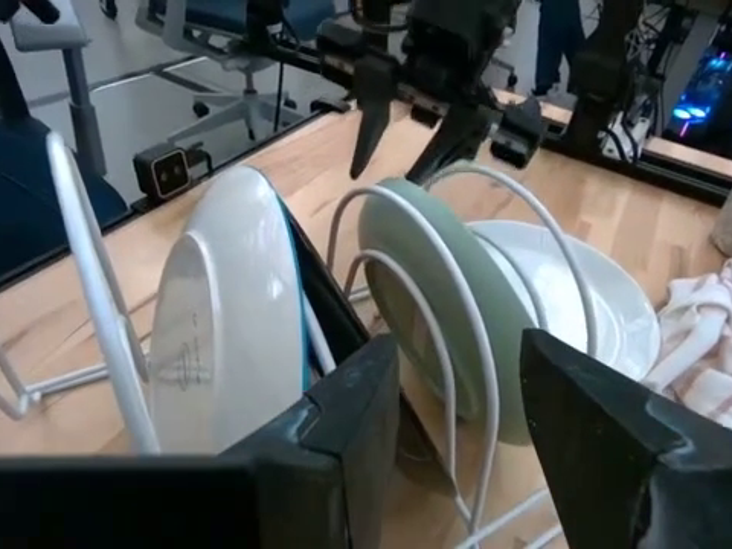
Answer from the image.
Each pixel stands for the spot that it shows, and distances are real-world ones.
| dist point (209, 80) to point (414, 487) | 307.2 centimeters |
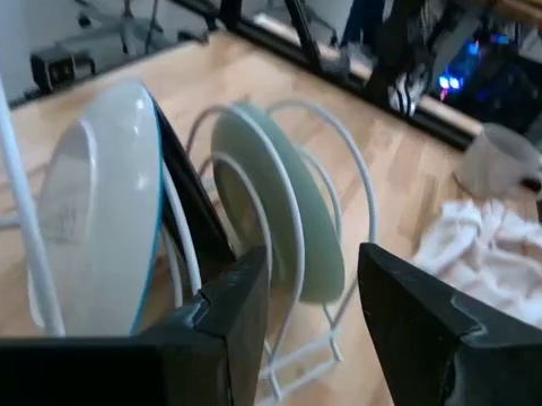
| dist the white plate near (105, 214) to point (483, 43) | 328.6 centimeters |
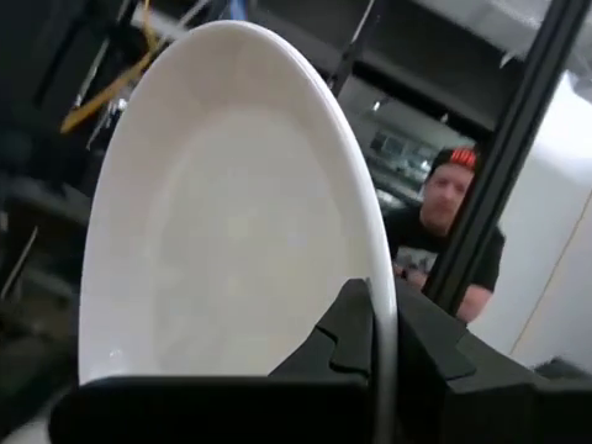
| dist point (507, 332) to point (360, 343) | 259.6 centimeters |
